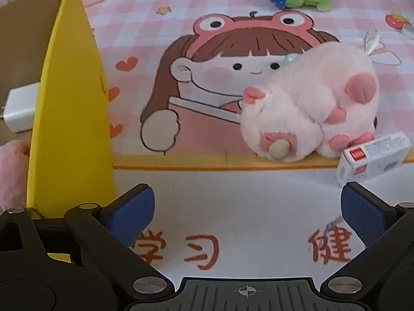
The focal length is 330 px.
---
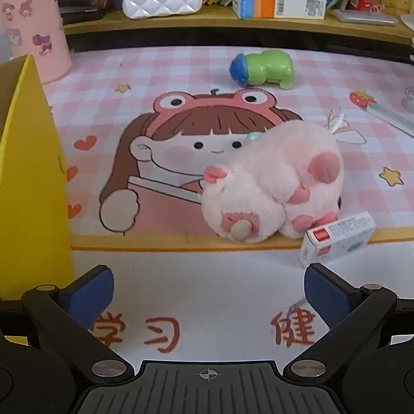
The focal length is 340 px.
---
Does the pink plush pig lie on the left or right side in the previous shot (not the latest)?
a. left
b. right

b.

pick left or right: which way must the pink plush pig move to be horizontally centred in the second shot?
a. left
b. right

a.

